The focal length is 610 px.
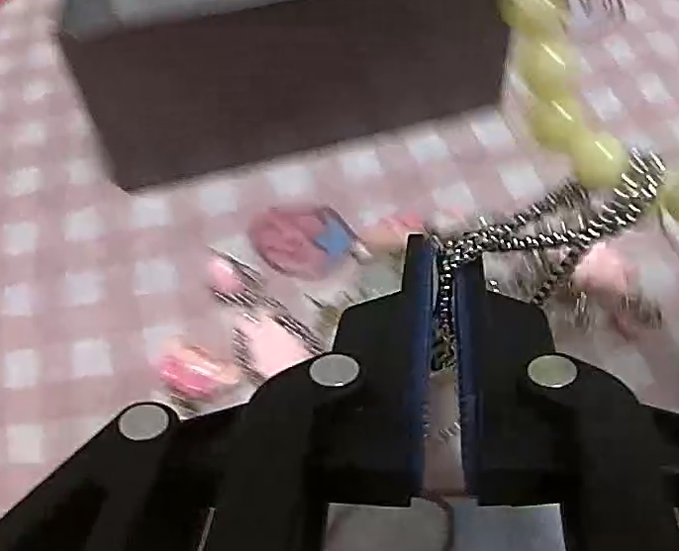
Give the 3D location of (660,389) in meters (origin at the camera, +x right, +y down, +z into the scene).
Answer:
(0.086, 0.037, 0.154)

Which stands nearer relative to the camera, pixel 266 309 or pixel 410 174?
pixel 266 309

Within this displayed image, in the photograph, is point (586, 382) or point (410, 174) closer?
point (586, 382)

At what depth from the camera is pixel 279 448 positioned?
0.239ft

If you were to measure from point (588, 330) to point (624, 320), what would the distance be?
0.039 ft

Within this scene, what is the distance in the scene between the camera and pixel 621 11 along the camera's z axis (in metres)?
0.236

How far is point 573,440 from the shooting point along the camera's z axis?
71mm

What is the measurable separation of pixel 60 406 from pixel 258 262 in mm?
75

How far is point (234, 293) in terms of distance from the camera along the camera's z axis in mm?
179

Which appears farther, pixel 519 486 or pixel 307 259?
pixel 307 259

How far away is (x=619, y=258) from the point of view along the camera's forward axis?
0.570 ft

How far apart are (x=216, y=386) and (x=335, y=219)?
64 mm

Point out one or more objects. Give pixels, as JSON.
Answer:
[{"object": "thin silver chain", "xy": [538, 227]}]

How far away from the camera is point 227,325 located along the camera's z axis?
0.174 metres

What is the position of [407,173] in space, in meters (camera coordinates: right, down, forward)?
(0.022, -0.033, 0.197)

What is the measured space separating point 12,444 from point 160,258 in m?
0.076

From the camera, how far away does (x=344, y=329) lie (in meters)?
0.099

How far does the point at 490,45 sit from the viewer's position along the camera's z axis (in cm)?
18.1
